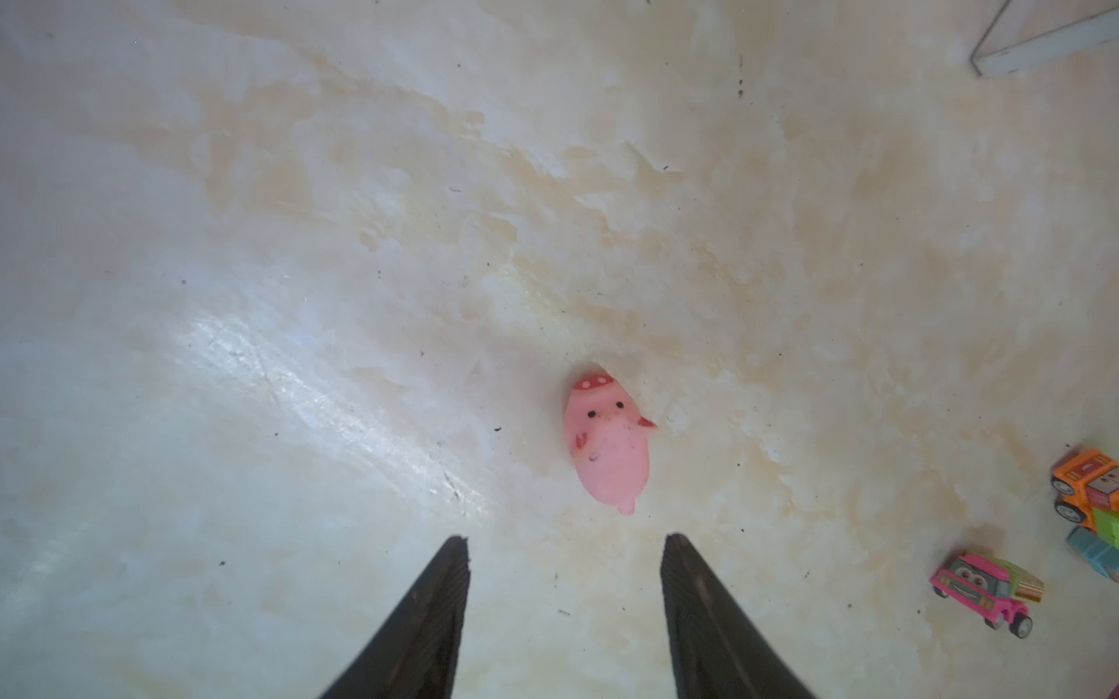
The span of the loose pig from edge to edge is 1.2 inches.
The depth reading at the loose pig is 5.7 inches.
